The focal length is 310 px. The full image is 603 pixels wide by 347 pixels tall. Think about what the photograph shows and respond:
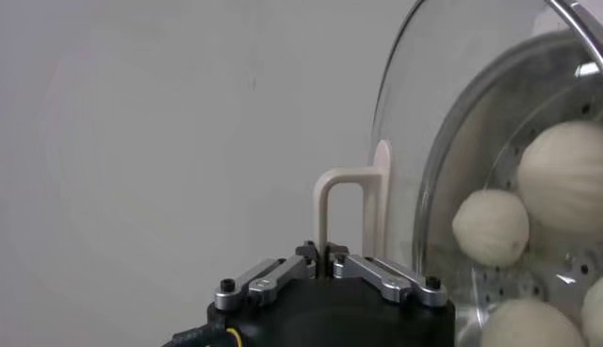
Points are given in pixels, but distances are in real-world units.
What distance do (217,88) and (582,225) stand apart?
0.489 m

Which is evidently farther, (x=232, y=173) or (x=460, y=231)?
(x=232, y=173)

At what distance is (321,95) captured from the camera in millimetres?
519

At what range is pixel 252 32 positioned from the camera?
1.668ft

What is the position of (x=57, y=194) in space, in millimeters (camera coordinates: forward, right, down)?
(527, -426, 31)

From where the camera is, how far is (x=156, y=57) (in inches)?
20.19

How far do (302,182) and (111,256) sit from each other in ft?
1.177

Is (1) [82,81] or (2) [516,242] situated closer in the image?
(2) [516,242]

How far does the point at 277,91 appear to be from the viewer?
20.30 inches

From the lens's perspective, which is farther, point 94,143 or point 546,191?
point 94,143

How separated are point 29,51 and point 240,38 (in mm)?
350

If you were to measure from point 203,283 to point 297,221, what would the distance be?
198mm

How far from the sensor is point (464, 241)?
306 mm

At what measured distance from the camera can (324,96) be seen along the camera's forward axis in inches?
20.43

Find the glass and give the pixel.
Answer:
(452,104)

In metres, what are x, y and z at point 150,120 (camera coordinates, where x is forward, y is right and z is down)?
(0.520, -0.260, -0.095)

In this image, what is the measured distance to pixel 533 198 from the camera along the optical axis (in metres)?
0.229

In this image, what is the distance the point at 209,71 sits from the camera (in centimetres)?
51.4
